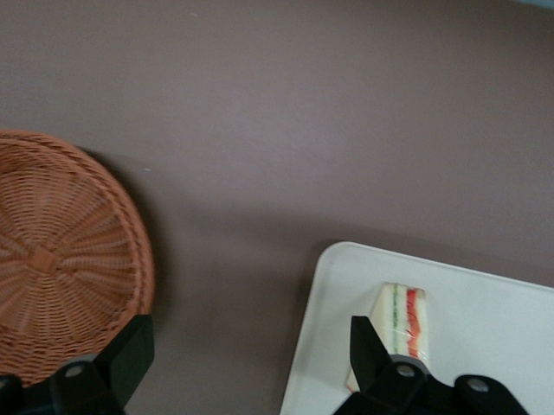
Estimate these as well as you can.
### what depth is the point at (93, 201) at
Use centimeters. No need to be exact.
Looks like 38 cm.

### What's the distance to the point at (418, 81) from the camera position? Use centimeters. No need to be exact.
That's 37 cm.

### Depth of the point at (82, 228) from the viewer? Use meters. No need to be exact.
The depth is 0.39 m.

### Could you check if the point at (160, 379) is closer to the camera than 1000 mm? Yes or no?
yes

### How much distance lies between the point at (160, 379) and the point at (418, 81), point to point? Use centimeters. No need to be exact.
My estimate is 47 cm.

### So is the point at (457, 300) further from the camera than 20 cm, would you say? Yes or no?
yes

